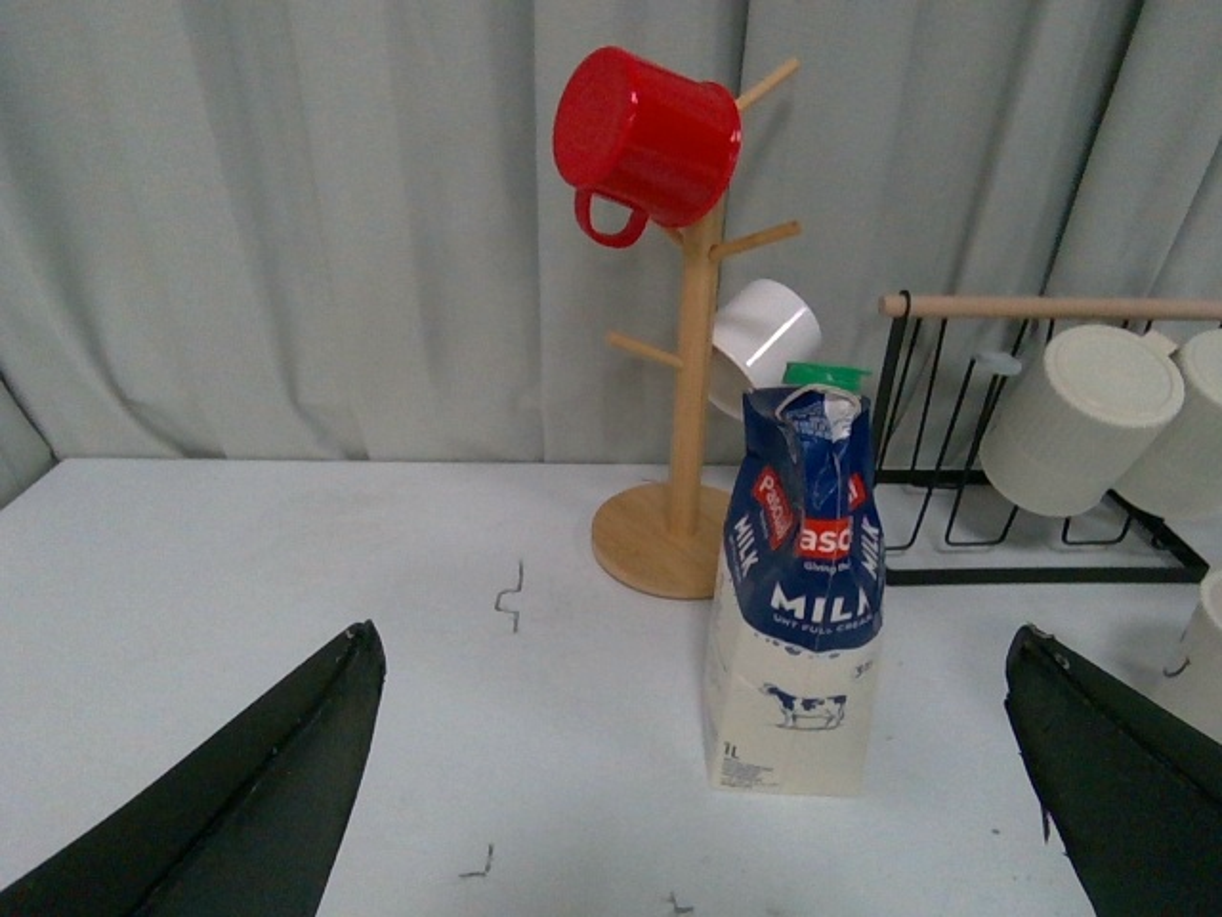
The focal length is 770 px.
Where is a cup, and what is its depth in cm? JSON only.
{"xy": [646, 138], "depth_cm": 35.1}
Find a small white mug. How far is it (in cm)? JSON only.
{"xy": [766, 329], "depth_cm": 47.5}
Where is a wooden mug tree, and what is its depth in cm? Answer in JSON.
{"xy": [655, 530], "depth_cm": 53.4}
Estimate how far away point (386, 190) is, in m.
0.481
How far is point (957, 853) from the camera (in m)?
0.348
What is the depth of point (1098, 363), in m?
0.429
